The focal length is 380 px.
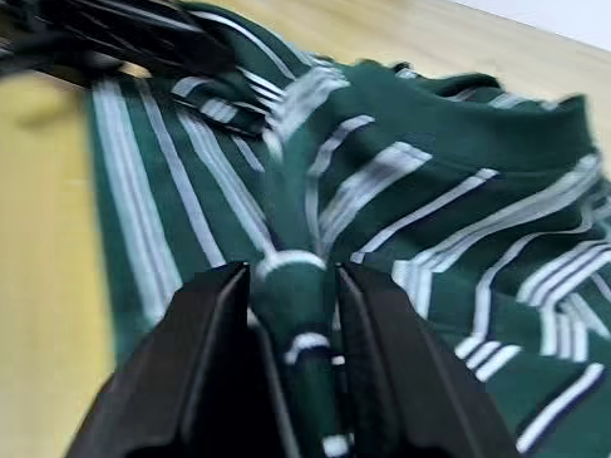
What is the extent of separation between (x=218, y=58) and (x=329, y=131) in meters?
0.093

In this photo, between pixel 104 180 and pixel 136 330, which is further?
pixel 104 180

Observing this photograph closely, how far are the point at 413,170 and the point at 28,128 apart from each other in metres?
0.173

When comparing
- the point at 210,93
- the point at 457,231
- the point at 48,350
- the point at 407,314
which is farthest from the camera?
the point at 210,93

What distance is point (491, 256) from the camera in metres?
0.137

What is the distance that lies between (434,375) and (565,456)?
0.187 feet

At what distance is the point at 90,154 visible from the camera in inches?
6.49

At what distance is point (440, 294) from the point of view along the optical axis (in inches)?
4.74

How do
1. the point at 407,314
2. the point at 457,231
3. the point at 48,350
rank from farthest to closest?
the point at 457,231, the point at 48,350, the point at 407,314

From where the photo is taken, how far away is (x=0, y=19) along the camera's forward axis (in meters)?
0.200

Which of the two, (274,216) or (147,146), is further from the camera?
(147,146)

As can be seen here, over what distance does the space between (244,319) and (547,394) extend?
8.2cm

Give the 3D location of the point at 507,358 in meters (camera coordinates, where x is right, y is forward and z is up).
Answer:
(0.056, 0.107, -0.036)

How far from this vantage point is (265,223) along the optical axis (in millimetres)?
137

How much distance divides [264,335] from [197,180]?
9.0cm

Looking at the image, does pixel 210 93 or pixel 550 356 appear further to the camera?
pixel 210 93

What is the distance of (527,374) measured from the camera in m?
0.104

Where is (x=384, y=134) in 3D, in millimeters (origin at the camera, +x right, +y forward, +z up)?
(28, 139, 34)

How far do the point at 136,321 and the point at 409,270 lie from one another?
86mm

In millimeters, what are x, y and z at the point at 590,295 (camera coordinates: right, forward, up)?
(103, 141, -24)

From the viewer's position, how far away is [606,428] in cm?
9.5

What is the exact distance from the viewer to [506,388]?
0.099 metres

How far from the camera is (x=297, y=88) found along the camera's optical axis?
0.152 metres
